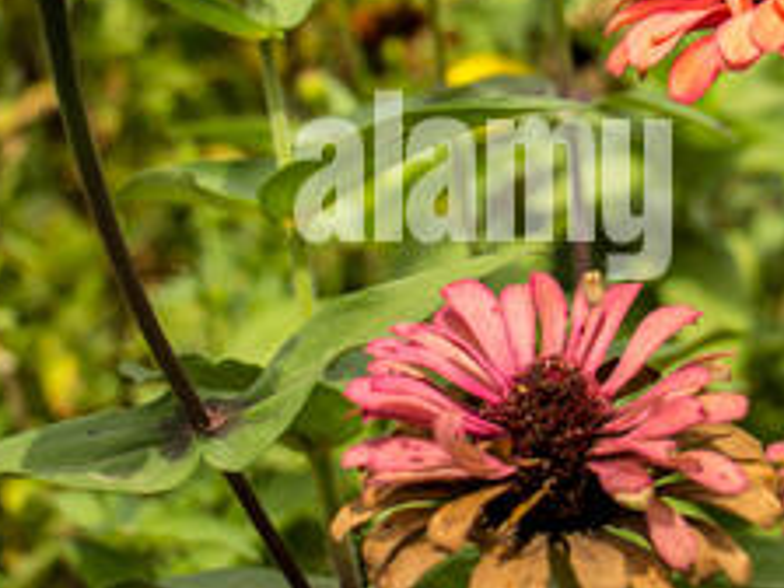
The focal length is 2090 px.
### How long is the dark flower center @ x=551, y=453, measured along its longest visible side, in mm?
Approximately 29 mm.

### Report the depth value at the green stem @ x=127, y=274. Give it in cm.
Approximately 35.5 cm.

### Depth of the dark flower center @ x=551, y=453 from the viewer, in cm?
Approximately 35.0 cm.

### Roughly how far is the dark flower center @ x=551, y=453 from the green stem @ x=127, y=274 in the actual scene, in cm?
Approximately 7.8 cm.

